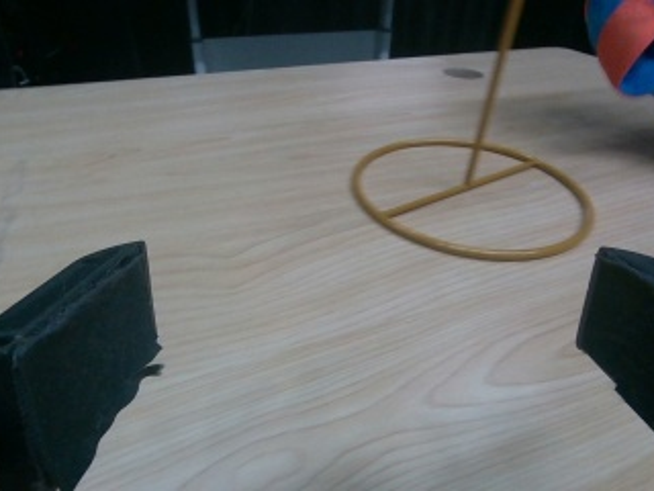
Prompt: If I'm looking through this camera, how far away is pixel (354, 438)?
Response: 15.9 centimeters

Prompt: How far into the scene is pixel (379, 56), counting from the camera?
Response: 185.9 centimeters

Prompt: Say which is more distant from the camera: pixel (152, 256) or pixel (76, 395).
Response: pixel (152, 256)

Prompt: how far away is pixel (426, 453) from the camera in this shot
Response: 15.6 centimeters

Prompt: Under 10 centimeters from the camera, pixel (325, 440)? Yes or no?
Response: no

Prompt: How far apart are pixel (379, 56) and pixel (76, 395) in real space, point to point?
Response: 198.8 centimeters

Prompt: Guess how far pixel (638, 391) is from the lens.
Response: 7.9 centimeters

